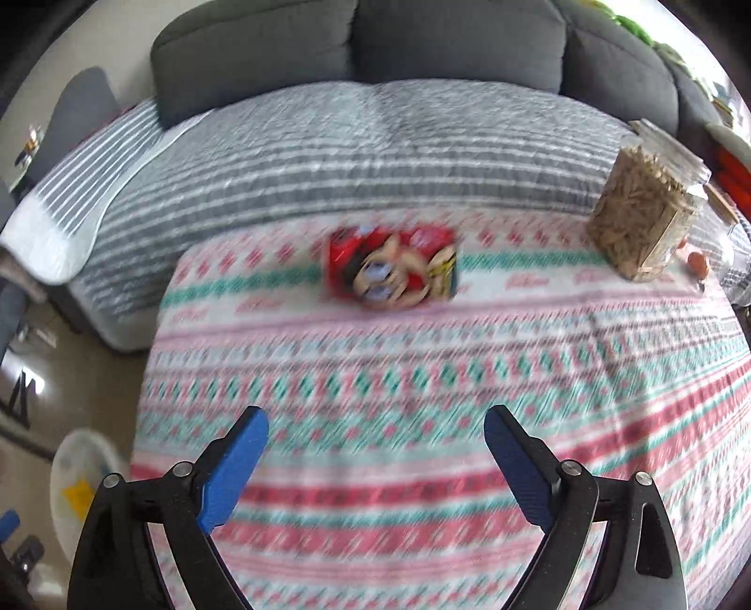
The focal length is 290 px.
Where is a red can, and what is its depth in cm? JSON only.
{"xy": [384, 268], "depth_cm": 17.1}
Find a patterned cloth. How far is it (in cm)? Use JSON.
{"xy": [376, 499], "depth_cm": 13.8}
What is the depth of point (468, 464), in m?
0.14
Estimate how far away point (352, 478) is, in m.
0.14
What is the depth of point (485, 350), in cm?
18.0
